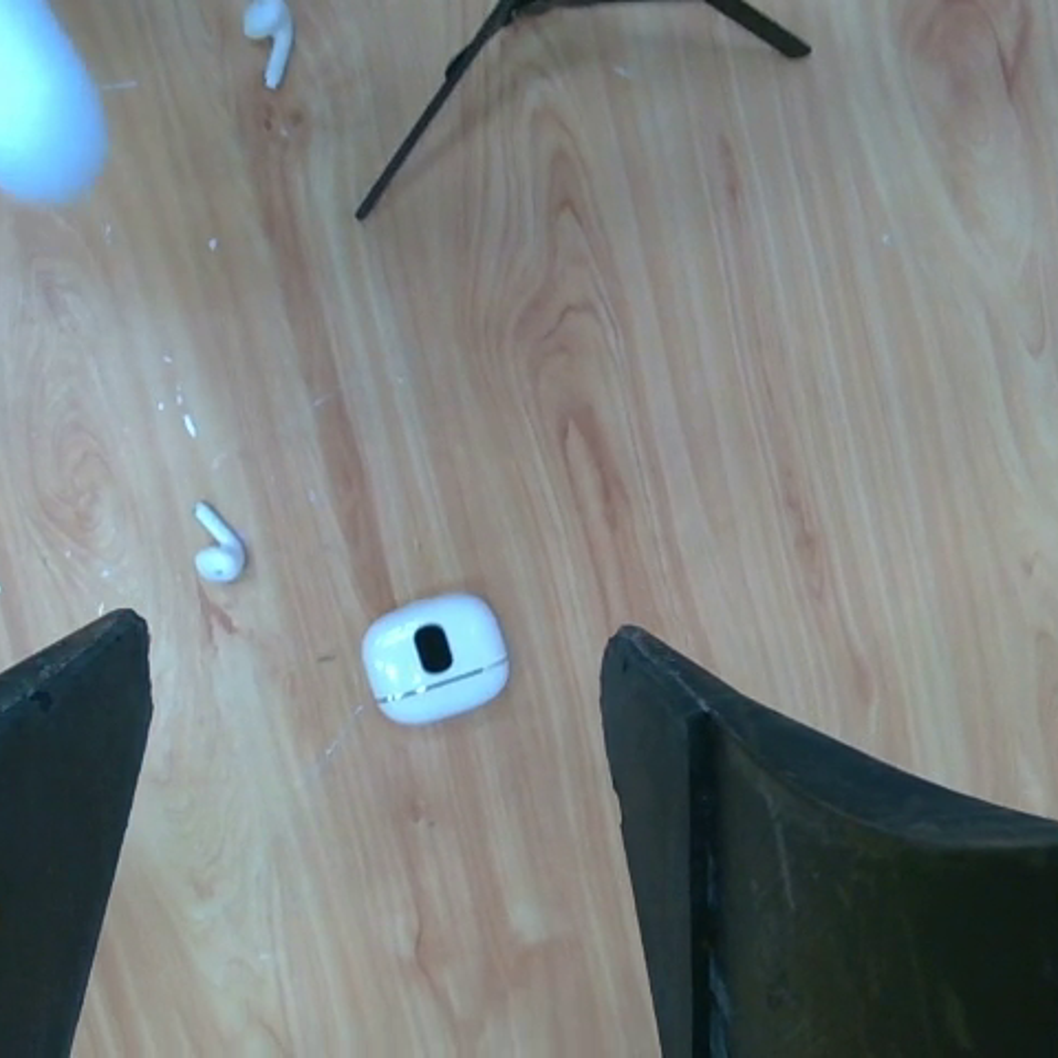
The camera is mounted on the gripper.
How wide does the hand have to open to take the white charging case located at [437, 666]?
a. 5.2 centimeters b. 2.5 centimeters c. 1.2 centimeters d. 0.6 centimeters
a.
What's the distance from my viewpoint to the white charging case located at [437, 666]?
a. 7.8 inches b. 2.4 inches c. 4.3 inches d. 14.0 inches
d.
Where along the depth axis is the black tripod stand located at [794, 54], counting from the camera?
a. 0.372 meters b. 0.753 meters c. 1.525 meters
a.
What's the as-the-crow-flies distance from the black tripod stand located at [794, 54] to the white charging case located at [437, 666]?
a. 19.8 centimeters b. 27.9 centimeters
b.
